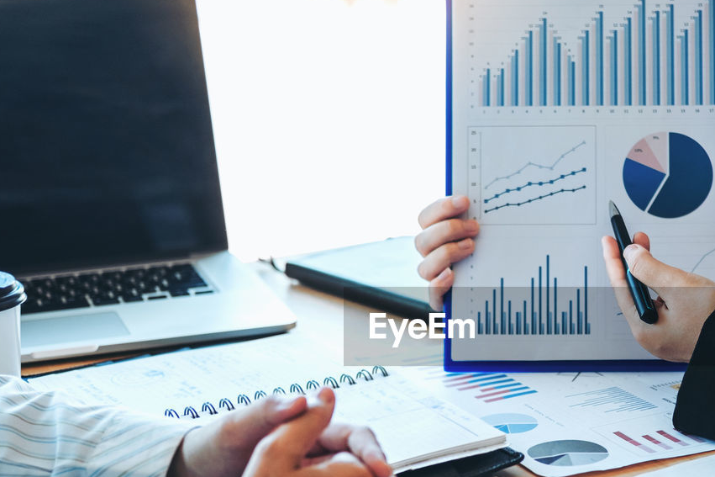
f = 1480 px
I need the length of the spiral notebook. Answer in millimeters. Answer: ~298 mm
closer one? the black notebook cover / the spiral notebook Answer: The spiral notebook
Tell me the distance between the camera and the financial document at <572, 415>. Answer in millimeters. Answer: ~912 mm
